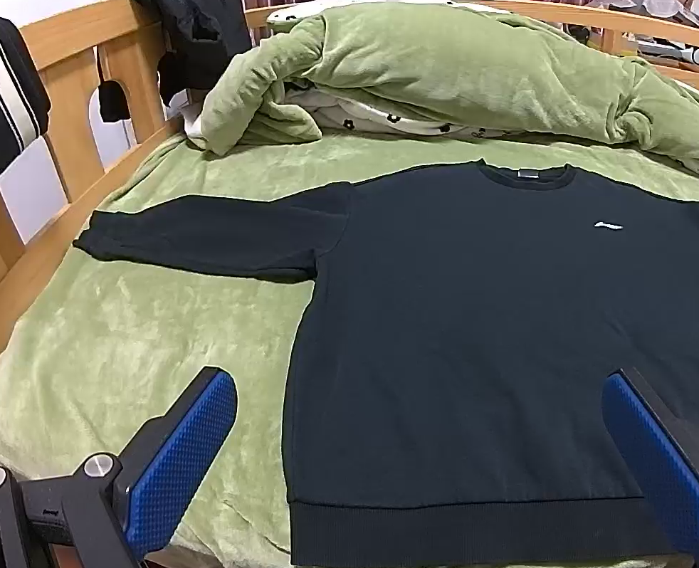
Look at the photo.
### From the camera's point of view, is the spot at (516, 191) or the spot at (600, 265) farther away?
the spot at (516, 191)

### Camera distance of the spot at (211, 3) in inches?
roughly 32.6 inches

### How far is it from the spot at (600, 265) over to the spot at (364, 300) in inches?
roughly 12.0 inches

### In terms of distance to the camera, which is greater: the spot at (324, 143) or the spot at (364, 300)?
the spot at (324, 143)

### How much is the distance from the spot at (324, 143) to the spot at (211, 3) in inches?
roughly 17.7 inches

### Can you estimate how far the spot at (516, 191) is from the spot at (401, 112) in inches?
roughly 11.8 inches

### Please report the distance between the lens and the spot at (401, 112). [inches]
roughly 31.8 inches

### Taking 50 inches as the threshold, is the spot at (340, 139) beyond it from the camera?
no

